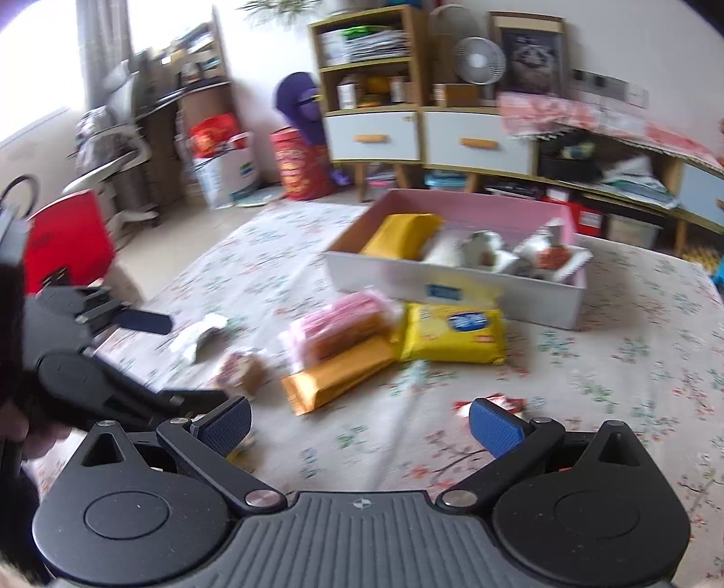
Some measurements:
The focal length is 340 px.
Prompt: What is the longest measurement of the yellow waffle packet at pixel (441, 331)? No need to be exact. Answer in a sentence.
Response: The real-world length of the yellow waffle packet at pixel (441, 331) comes to approximately 8 cm.

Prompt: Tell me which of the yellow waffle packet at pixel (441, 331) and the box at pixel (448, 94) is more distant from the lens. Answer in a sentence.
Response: Comparing the yellow waffle packet at pixel (441, 331) with the box at pixel (448, 94), the object at greater depth is the box.

